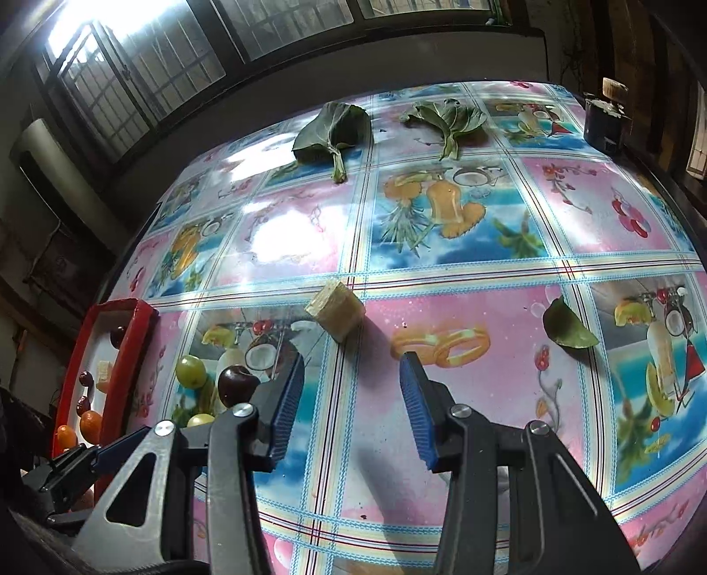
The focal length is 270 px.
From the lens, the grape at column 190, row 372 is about 15.7 cm away.
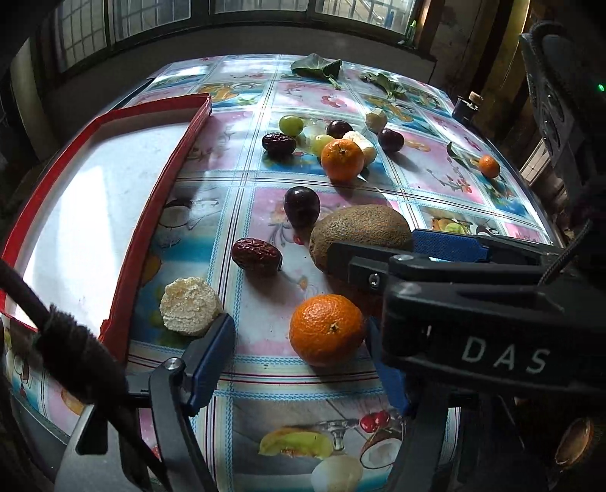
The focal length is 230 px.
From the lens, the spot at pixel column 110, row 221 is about 14.4 cm away.
